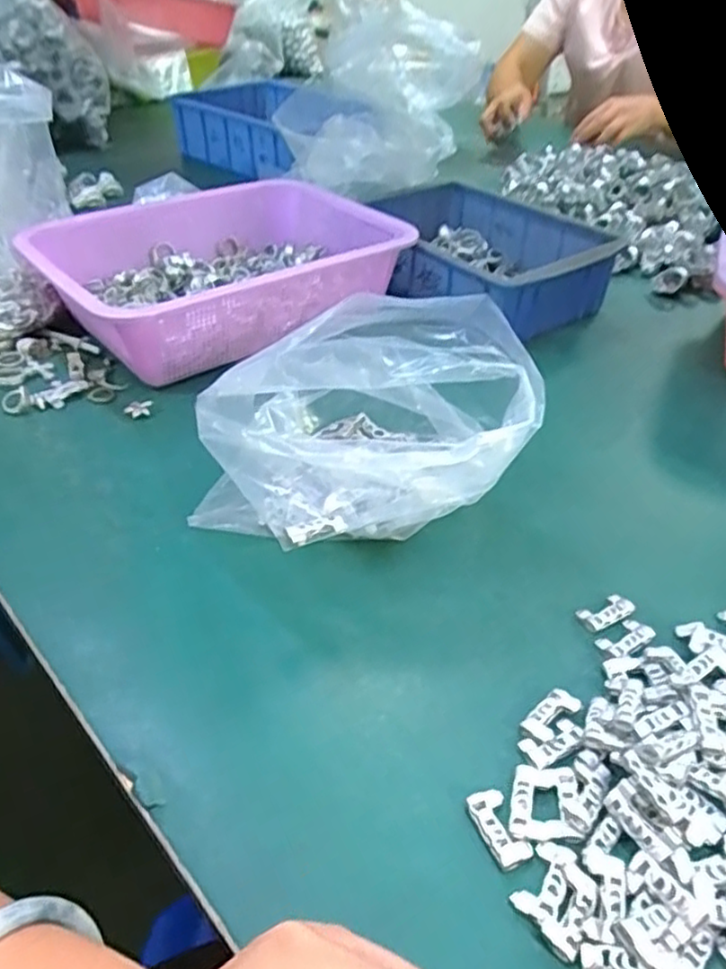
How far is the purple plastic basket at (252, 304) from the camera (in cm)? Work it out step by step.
Endpoints: (66, 309), (418, 234)
Actual size: about 33.5 cm
Apparent size = sqrt((418 - 66)^2 + (309 - 234)^2) = 360 px
Focal length: about 680 px
Distance from the camera = focal length * actual size / apparent size = 680 * 33.5 / 360 = 63.3 cm
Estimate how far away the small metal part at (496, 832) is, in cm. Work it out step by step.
Endpoints: (477, 792), (519, 866)
Actual size: about 3.5 cm
Apparent size = sqrt((519 - 477)^2 + (866 - 792)^2) = 85 px
Distance from the camera = focal length * actual size / apparent size = 680 * 3.5 / 85 = 28.0 cm
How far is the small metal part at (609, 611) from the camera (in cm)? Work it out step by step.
Endpoints: (582, 625), (632, 602)
Actual size: about 3.0 cm
Apparent size = sqrt((632 - 582)^2 + (625 - 602)^2) = 55 px
Distance from the camera = focal length * actual size / apparent size = 680 * 3.0 / 55 = 37.1 cm
